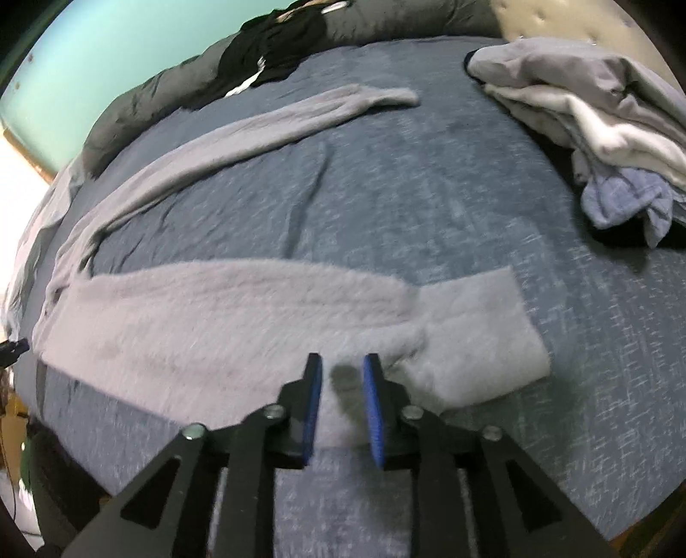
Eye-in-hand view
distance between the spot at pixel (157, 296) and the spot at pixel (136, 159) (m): 0.67
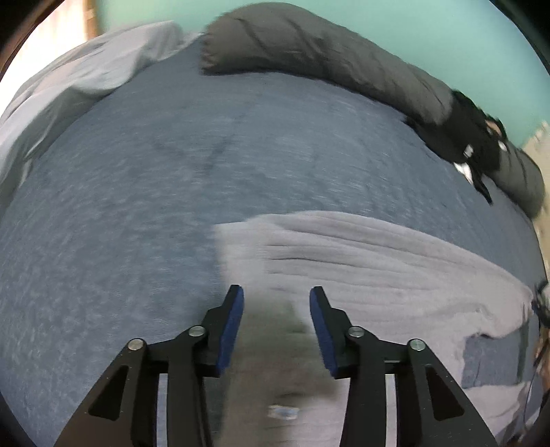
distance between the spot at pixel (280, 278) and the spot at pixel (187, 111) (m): 0.35
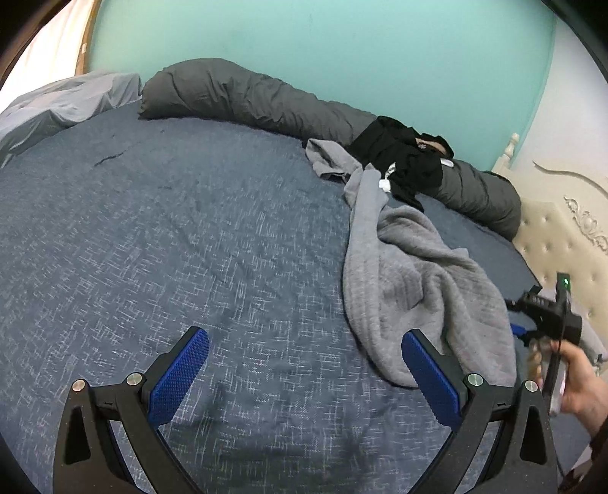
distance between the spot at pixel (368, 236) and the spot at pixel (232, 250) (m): 0.19
